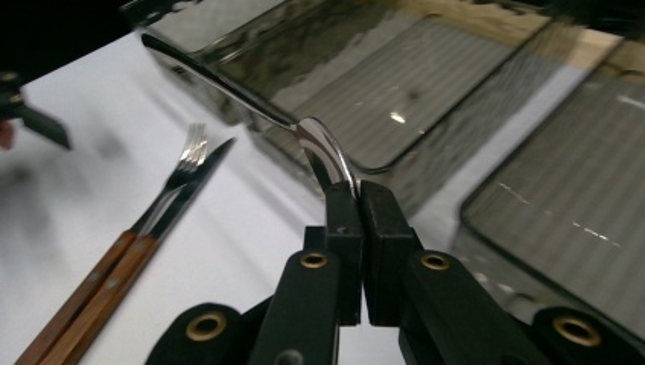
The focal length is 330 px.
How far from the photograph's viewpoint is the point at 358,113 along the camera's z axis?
29.0 centimetres

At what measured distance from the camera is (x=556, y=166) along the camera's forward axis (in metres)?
0.224

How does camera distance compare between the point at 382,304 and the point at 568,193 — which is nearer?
the point at 382,304

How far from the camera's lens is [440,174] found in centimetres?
21.3

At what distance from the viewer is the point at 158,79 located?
382 millimetres

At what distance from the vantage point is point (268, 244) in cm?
22.5

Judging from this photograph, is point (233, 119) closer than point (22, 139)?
Yes

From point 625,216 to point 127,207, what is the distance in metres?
0.350

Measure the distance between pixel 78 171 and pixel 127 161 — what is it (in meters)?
0.050

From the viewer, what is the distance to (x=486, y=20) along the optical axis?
32.4cm

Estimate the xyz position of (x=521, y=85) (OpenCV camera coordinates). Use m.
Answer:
(0.138, -0.067, 0.229)

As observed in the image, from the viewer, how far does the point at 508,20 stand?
1.016 ft

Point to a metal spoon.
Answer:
(315, 140)

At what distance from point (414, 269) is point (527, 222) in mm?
176

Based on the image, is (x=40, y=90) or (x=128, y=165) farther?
(x=40, y=90)

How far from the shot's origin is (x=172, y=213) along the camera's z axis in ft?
0.821

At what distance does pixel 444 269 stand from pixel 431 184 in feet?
0.501

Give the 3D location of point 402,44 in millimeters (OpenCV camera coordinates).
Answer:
(83, -142, 341)
